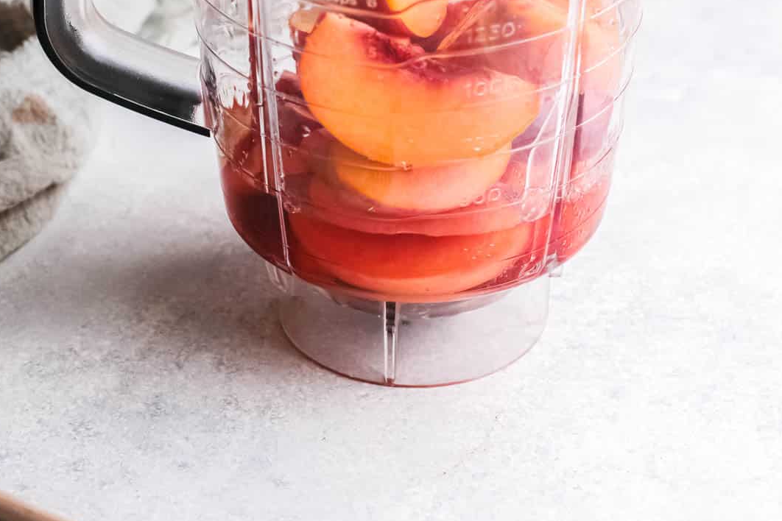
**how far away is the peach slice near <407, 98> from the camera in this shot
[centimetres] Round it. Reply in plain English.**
From the look of it, the peach slice near <407, 98> is 57 cm from the camera.

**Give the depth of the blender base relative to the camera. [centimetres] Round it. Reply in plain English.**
From where the picture was taken, the blender base is about 65 cm away.

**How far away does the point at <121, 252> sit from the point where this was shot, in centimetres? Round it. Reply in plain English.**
The point at <121, 252> sits 71 cm from the camera.

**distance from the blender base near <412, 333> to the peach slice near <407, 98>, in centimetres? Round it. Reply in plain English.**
As the crow flies, the blender base near <412, 333> to the peach slice near <407, 98> is 11 cm.

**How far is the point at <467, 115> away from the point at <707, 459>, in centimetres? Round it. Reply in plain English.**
A straight line from the point at <467, 115> to the point at <707, 459> would be 13 cm long.

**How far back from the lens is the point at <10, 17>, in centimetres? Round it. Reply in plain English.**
The image puts the point at <10, 17> at a depth of 81 cm.

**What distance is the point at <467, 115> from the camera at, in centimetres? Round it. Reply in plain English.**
The point at <467, 115> is at a depth of 58 cm.

